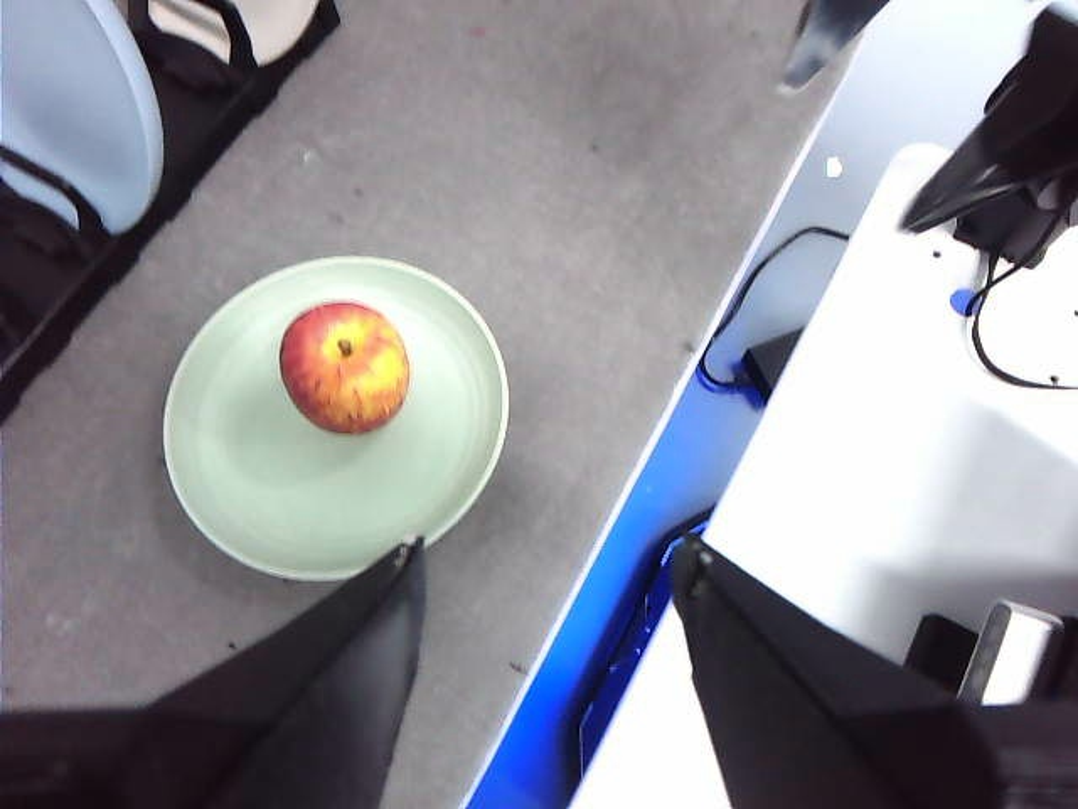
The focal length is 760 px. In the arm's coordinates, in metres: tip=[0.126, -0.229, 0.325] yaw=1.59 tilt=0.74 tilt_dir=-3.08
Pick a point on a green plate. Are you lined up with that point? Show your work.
Green plate: pixel (300, 501)
Where the gripper would land if lowered vertically: (577, 677)
Gap right in the image ~ -0.163 m
Gap up in the image ~ 0.099 m
Image right, in the arm's axes = (cos(yaw), sin(yaw)) = (cos(1.59), sin(1.59)) = (-0.019, 1.000)
Image up, in the arm's axes = (-sin(yaw), cos(yaw)) = (-1.000, -0.019)
Move = gap right * image right + gap up * image up = -0.163 * (-0.019, 1.000) + 0.099 * (-1.000, -0.019) = (-0.096, -0.165) m
Goal = tip + move = (0.126, -0.229) + (-0.096, -0.165) = (0.030, -0.394) m
Distance to move = sqrt((-0.096)**2 + (-0.165)**2) = 0.191 m
Lined up (within 0.02 m)? 0.191 >= 0.02, so no
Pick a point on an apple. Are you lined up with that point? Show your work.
Apple: pixel (342, 353)
Where the gripper would land if lowered vertically: (577, 677)
Gap right in the image ~ -0.124 m
Gap up in the image ~ 0.162 m
Image right, in the arm's axes = (cos(yaw), sin(yaw)) = (cos(1.59), sin(1.59)) = (-0.019, 1.000)
Image up, in the arm's axes = (-sin(yaw), cos(yaw)) = (-1.000, -0.019)
Move = gap right * image right + gap up * image up = -0.124 * (-0.019, 1.000) + 0.162 * (-1.000, -0.019) = (-0.160, -0.127) m
Goal = tip + move = (0.126, -0.229) + (-0.160, -0.127) = (-0.034, -0.356) m
Distance to move = sqrt((-0.160)**2 + (-0.127)**2) = 0.204 m
Lined up (within 0.02 m)? 0.204 >= 0.02, so no
